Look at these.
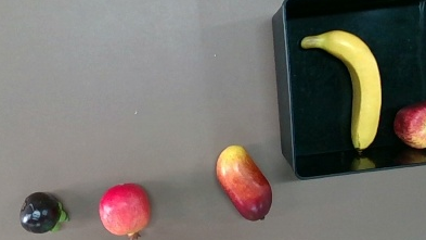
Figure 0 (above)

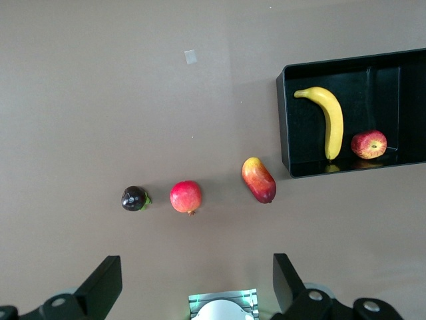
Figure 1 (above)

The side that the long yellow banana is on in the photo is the right.
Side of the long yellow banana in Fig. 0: right.
